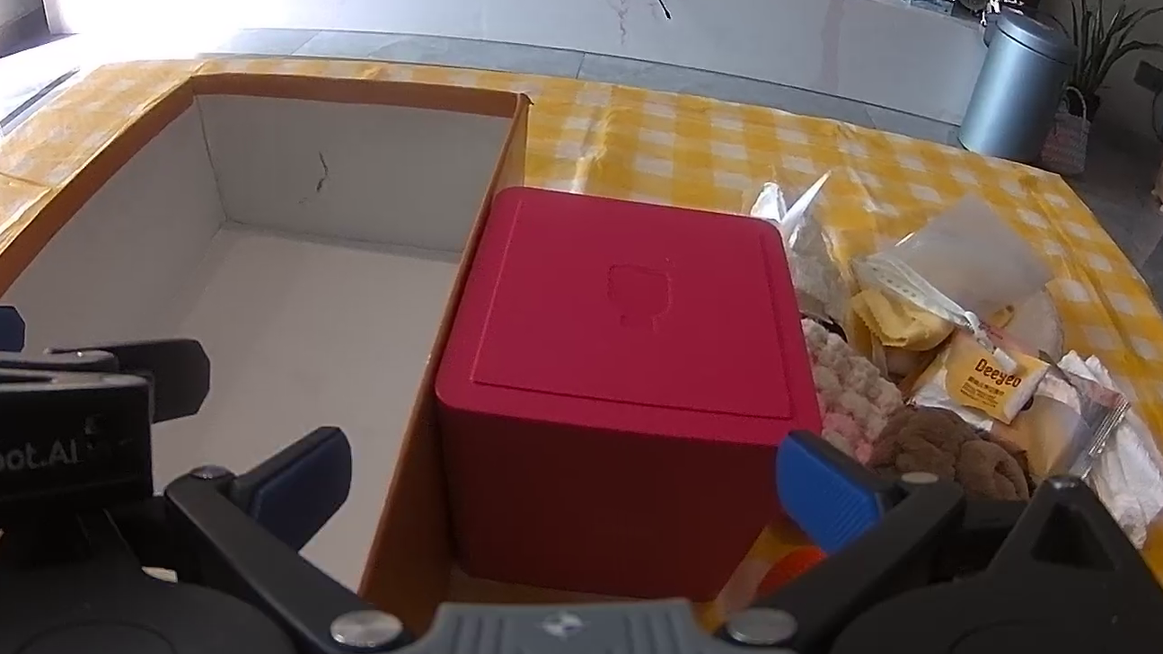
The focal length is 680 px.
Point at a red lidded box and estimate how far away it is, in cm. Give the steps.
Position in the image: (622, 352)
Edges: (435, 374), (821, 426)
Apparent size = √((821 − 435)² + (426 − 374)²) = 389 px
Actual size ≈ 11.4 cm
Distance from the camera = focal length × actual size ÷ apparent size = 680 × 11.4 ÷ 389 = 19.9 cm
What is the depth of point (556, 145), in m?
0.514
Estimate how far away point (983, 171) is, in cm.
57.6
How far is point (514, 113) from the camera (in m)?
0.338
